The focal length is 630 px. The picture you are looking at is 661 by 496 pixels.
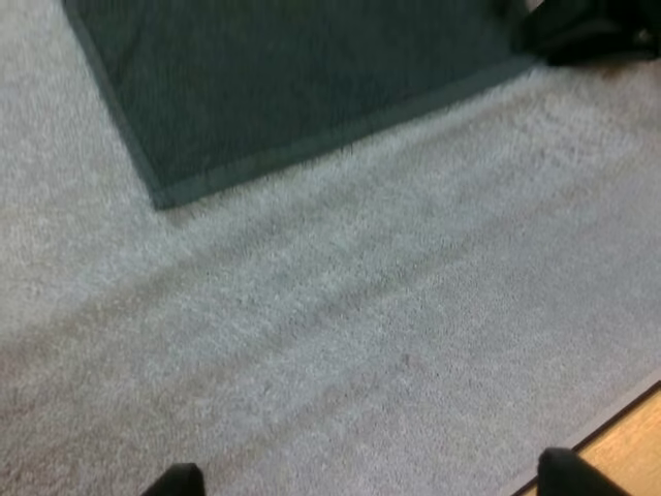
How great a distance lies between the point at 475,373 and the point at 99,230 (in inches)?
9.00

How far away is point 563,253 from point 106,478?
0.30m

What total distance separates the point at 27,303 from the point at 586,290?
0.33 m

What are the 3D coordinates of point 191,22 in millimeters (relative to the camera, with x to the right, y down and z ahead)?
(-90, -141, 377)

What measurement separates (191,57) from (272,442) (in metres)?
0.23

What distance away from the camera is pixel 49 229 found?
33.5 cm

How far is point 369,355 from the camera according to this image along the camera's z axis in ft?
1.19

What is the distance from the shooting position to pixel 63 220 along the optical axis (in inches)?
13.30

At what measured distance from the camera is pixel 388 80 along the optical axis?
0.40m

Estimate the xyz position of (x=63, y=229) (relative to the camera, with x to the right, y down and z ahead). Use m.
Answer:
(-0.149, -0.016, 0.337)

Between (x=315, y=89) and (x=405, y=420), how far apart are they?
205 millimetres

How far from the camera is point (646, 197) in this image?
43.0cm

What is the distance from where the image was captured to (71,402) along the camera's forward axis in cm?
32.1

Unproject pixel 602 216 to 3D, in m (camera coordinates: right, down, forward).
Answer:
(0.171, -0.028, 0.419)

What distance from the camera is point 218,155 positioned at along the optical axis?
0.36 meters

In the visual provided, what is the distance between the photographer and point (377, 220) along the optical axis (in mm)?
380

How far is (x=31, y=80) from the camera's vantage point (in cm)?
34.8

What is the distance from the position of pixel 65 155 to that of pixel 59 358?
109mm
